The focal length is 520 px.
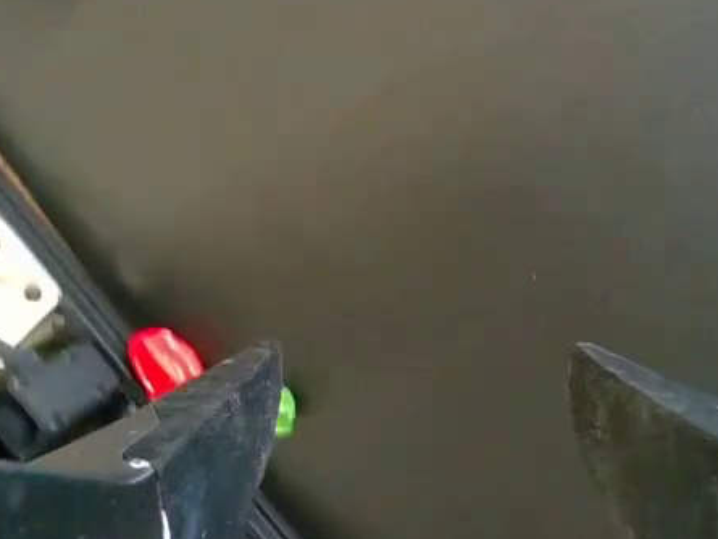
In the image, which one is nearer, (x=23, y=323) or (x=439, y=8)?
(x=439, y=8)

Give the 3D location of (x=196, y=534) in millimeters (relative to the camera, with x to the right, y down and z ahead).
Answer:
(-23, 38, 73)

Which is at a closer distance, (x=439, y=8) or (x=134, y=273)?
(x=439, y=8)

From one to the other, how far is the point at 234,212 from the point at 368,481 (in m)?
0.152

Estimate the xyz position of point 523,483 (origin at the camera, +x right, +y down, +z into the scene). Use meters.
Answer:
(0.080, 0.103, 0.250)

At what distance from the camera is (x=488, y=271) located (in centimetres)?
22.4

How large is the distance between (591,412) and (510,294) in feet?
0.465

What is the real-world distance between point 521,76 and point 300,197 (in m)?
0.102

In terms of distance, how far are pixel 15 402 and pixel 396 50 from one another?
0.673ft

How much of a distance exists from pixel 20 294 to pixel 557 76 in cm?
25.5

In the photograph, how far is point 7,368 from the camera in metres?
0.222

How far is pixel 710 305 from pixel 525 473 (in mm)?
111

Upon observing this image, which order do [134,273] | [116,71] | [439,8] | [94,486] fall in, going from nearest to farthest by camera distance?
[94,486], [439,8], [116,71], [134,273]

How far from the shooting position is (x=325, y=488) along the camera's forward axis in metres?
0.276

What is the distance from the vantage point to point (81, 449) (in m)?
0.062

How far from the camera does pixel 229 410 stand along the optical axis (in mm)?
83

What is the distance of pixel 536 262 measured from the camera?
0.218 metres

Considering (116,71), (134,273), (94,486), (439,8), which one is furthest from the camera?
(134,273)

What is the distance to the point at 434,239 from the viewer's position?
0.735 feet

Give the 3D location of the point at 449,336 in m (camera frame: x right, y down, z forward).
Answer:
(0.041, 0.030, 0.236)

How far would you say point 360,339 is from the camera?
0.246 metres

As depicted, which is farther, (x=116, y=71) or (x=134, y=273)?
(x=134, y=273)

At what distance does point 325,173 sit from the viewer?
22.6 cm
